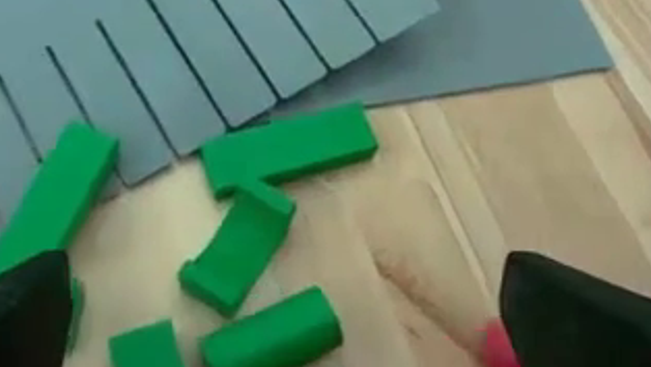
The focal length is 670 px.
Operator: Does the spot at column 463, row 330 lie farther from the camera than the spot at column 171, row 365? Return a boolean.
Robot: true
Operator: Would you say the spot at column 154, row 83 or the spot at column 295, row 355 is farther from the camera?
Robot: the spot at column 154, row 83
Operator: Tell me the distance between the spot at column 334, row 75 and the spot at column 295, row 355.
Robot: 0.164 metres
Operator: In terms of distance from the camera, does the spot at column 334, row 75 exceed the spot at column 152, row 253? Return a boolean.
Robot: true
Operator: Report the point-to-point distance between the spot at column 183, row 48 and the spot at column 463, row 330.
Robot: 0.210 metres
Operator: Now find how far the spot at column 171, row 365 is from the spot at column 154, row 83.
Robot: 0.156 metres
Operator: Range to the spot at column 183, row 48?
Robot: 0.371 metres
